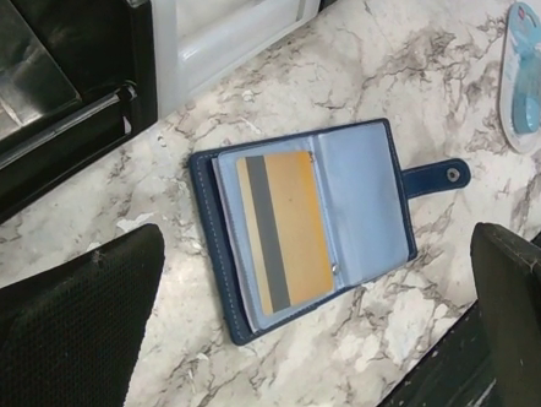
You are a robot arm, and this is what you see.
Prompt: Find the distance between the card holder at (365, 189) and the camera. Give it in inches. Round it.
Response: The depth is 14 in.

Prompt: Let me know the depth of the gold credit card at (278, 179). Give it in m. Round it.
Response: Roughly 0.30 m from the viewpoint.

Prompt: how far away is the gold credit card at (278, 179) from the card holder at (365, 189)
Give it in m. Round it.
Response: roughly 0.07 m

